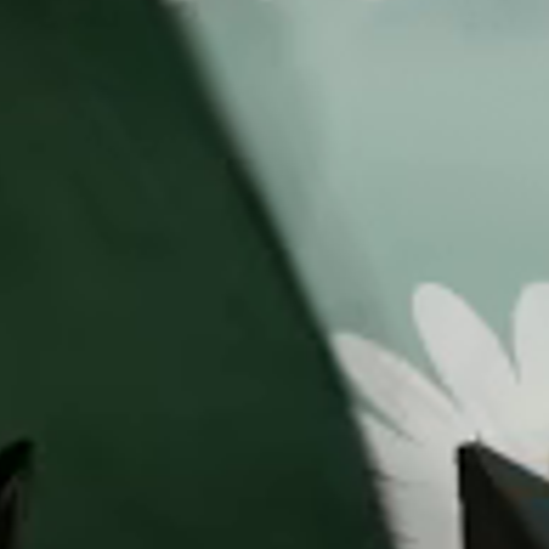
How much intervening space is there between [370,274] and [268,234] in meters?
0.021

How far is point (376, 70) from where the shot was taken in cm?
20.4

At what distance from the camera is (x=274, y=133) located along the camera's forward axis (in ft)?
0.728

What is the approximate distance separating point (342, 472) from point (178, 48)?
10.7 centimetres

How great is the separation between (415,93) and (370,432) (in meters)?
0.088

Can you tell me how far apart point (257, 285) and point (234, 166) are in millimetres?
29

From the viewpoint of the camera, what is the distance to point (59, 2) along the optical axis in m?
0.222

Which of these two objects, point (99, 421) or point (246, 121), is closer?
point (246, 121)

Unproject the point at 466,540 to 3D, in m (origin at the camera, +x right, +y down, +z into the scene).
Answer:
(0.028, 0.039, 0.193)

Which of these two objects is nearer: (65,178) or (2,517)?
(2,517)

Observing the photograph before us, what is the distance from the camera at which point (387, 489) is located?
0.279 m

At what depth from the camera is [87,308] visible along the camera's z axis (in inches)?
11.01

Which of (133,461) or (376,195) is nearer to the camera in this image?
(376,195)

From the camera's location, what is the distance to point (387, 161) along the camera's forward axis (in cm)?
21.6

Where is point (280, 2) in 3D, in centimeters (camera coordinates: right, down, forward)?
(0.1, -4.3, 20.2)

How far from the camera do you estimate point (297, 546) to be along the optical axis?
0.307 meters

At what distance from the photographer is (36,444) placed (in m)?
0.327

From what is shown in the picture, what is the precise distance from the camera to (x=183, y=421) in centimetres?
29.2

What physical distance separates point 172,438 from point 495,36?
0.465 feet

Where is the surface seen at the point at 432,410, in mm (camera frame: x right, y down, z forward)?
(31, 26, 254)
